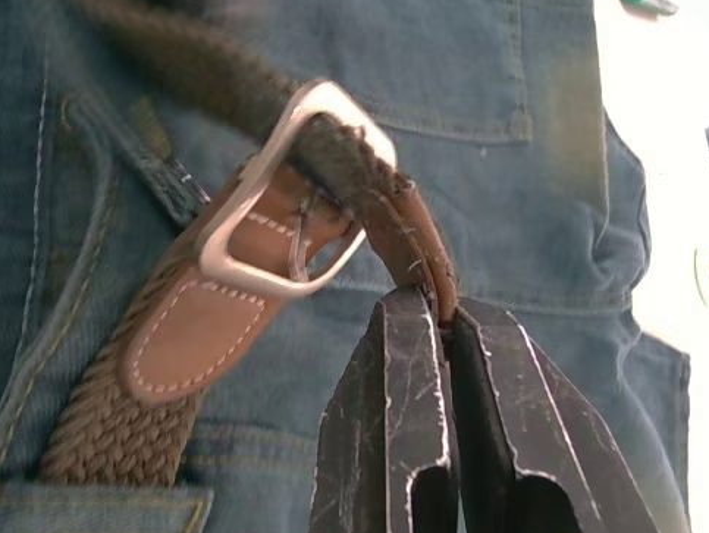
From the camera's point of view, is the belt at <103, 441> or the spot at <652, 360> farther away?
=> the spot at <652, 360>
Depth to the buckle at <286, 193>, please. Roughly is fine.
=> 12 cm
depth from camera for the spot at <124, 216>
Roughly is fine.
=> 16 cm
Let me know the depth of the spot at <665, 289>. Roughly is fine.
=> 48 cm
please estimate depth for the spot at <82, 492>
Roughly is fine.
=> 13 cm
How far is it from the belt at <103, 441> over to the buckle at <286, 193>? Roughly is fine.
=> 7 cm
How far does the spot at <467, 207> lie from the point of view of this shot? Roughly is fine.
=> 27 cm
